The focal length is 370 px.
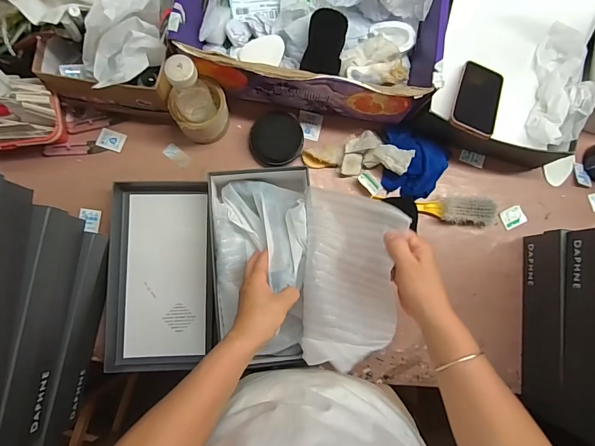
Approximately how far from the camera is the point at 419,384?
62.6 centimetres

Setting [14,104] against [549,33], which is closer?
[14,104]

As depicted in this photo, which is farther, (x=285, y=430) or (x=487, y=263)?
(x=487, y=263)

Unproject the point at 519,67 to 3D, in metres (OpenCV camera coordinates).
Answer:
(0.398, -0.278, 0.662)

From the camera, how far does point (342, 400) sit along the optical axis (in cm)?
42.0

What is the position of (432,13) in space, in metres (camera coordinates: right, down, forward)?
(0.218, -0.338, 0.595)

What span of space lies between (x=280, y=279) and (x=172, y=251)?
229 mm

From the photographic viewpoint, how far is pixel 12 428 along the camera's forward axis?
42.7 cm

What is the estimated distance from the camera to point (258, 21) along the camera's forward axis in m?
0.639

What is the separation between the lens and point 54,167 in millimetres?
631

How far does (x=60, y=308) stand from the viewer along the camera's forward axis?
50.0 cm

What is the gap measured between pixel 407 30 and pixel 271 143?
0.296 metres

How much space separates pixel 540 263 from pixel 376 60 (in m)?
0.448

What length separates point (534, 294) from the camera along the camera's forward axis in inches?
25.14

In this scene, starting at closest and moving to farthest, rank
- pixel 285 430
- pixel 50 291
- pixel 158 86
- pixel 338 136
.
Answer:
pixel 285 430 < pixel 50 291 < pixel 158 86 < pixel 338 136

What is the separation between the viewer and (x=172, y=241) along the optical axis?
629mm

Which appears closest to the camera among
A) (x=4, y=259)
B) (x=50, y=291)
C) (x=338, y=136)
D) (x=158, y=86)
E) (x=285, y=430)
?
(x=285, y=430)

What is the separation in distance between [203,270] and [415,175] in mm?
404

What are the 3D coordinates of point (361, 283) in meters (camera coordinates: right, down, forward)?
(0.083, 0.079, 0.477)

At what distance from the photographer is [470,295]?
2.184 ft

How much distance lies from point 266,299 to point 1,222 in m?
0.298

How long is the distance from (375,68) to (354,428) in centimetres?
52.0

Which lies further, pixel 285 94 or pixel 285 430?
pixel 285 94
